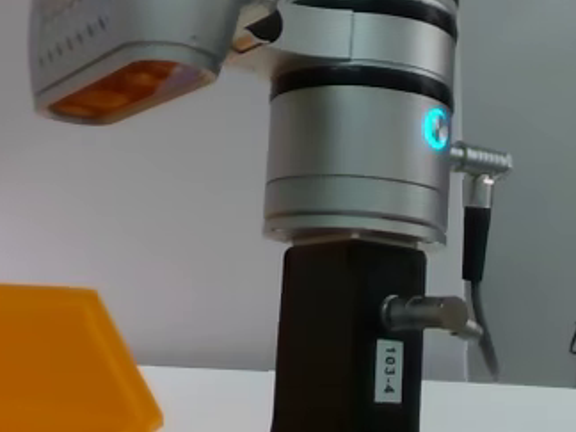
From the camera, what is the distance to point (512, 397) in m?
0.726

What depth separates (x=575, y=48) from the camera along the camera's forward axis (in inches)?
102.77

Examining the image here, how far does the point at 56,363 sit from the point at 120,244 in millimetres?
336

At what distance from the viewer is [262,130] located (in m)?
0.813

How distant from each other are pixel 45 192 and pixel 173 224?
0.109 metres

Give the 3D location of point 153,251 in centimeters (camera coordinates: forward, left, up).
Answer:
(84.4, 10.5, -2.8)

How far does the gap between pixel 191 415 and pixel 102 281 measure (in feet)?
0.614

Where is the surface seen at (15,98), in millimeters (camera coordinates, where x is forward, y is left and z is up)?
(852, 216, 93)

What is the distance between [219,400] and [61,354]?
0.236m

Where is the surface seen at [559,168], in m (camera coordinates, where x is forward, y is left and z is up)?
(2.641, -0.654, 0.117)

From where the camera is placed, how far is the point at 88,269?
857mm

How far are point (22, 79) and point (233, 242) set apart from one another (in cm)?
21.3

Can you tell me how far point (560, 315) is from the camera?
8.815 ft

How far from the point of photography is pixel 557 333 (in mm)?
2692

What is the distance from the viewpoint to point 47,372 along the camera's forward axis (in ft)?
1.705

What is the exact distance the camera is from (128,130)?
83.5 centimetres

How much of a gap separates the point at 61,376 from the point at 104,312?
0.037 meters

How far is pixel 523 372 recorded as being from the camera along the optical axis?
271.9 centimetres
